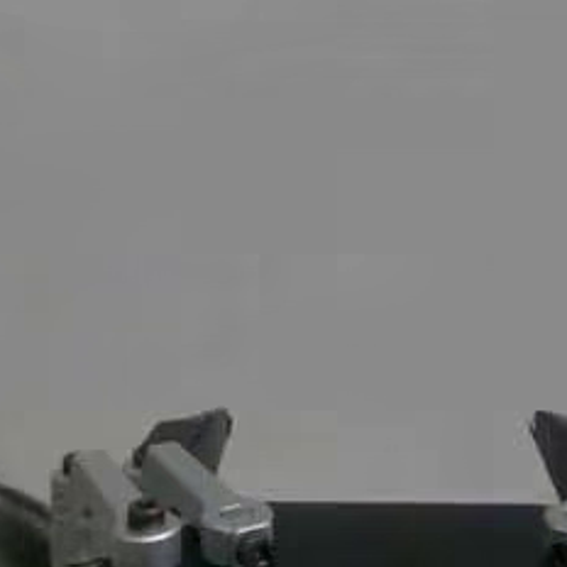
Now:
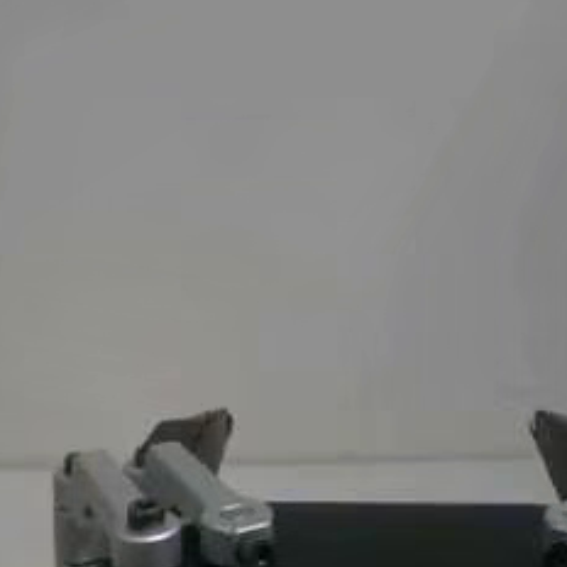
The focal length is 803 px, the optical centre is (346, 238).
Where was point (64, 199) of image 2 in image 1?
[348, 480]
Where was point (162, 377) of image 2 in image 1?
out of view
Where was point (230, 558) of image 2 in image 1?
on the gripper
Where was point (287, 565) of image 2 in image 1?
on the gripper
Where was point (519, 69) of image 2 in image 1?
out of view
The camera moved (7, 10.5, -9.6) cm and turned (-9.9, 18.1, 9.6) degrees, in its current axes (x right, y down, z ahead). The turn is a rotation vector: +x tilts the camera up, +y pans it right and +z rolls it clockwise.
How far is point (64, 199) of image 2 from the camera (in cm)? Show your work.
Match in image 1: (348, 480)
Lens distortion: small
With the camera's turn undone = (348, 480) rotated by (9.9, -18.1, -9.6) degrees = (121, 359)
Shift in y = 359 − 199 = 160 px
Pixels from centre = 359 − 238 = 121 px
Depth = (focal length × move down − pixels from centre × move ahead) ÷ shift = (803 × 10.5 − 121 × (-9.6)) ÷ 160 = (8431.5 − (-1161.6)) ÷ 160 = 9593.1 ÷ 160 = 60.0 cm
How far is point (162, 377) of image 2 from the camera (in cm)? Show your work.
Match in image 1: out of view, so can't triangulate
Estimated depth ≈ 61.7 cm
